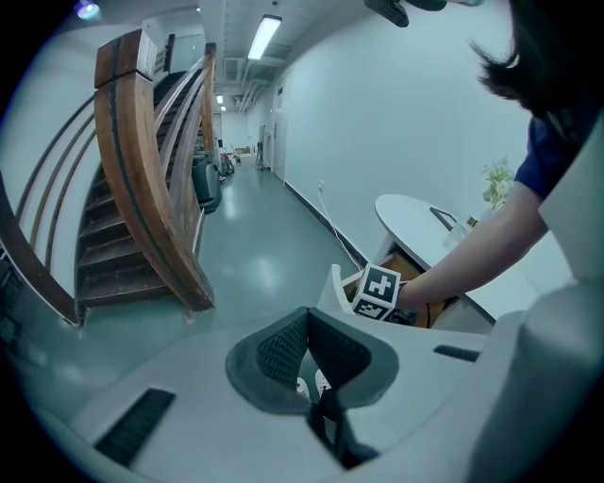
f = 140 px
sensor-to-point 211,228 distance - 1369 millimeters
3D dist point 286,212 to point 217,258 - 983 millimeters
range to point 367,117 - 782 millimeters
point 364,262 distance from viewpoint - 1134 millimeters
extra camera distance point 286,212 compared to point 217,258 - 683 millimeters
point 257,252 camera depth - 1197 millimeters
point 240,291 depth - 898 millimeters
dist point 367,117 to point 240,291 - 1523 millimeters
